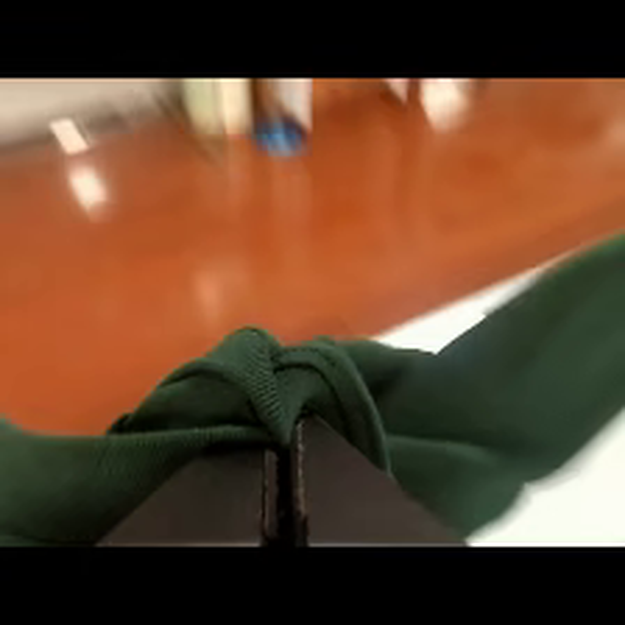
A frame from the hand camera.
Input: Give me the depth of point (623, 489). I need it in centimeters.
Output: around 78.5 centimeters
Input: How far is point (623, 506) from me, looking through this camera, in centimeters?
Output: around 76.9 centimeters
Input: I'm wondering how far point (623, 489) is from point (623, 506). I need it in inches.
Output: around 0.9 inches
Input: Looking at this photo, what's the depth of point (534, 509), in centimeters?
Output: around 76.1 centimeters
